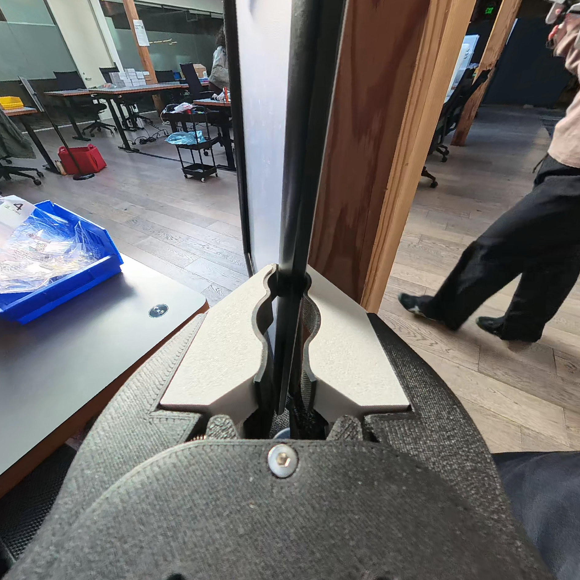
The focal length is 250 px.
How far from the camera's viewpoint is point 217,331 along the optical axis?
8.7cm

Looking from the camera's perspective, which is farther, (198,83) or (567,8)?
(198,83)

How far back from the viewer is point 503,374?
110.3 centimetres

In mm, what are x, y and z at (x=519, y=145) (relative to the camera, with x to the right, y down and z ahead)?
(3577, -2247, 3843)

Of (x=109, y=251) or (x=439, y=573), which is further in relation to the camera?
(x=109, y=251)

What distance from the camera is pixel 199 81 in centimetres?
339.1

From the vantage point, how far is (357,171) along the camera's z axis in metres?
0.332

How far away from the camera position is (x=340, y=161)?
338 millimetres

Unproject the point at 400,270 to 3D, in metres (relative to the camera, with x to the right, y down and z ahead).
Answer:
(0.748, -0.131, 1.674)

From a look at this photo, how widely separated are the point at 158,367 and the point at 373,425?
0.062 meters

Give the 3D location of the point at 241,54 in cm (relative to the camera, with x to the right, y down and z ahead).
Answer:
(-4.2, -20.3, 21.3)

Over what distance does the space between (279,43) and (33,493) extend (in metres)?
0.492

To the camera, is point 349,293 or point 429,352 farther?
point 429,352

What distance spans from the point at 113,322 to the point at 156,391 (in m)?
0.469

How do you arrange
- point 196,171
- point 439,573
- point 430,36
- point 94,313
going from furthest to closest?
point 196,171 > point 94,313 > point 430,36 > point 439,573

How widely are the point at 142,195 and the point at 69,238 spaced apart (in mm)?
2694

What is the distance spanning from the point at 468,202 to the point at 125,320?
2.995 m

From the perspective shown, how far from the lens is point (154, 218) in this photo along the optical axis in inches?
91.91

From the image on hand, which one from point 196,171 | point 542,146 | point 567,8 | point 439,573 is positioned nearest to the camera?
point 439,573

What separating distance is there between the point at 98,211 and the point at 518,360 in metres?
3.456

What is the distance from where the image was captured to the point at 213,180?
3096 mm

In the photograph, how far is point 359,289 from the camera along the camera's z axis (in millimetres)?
449

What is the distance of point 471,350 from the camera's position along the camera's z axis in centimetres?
119.6
